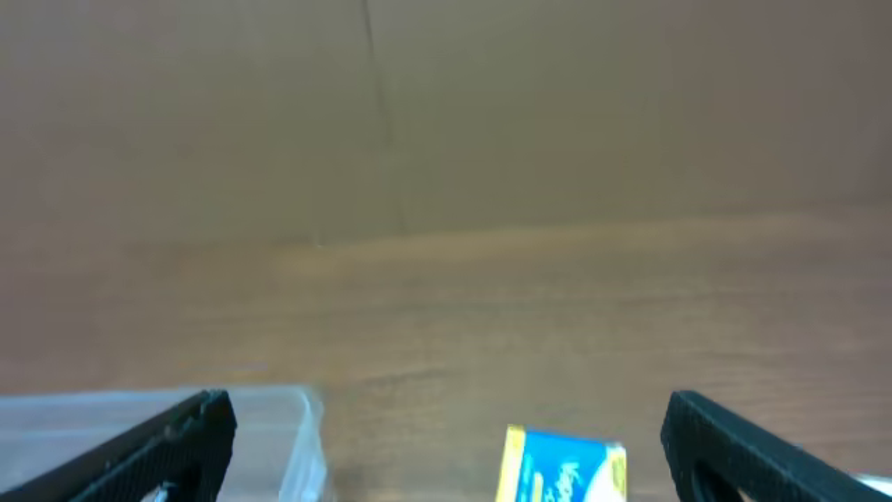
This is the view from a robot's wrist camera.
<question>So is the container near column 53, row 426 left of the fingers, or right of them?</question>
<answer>Going by the photo, left.</answer>
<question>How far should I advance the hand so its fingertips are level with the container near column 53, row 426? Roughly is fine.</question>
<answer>Roughly 18cm ahead of the tips.</answer>
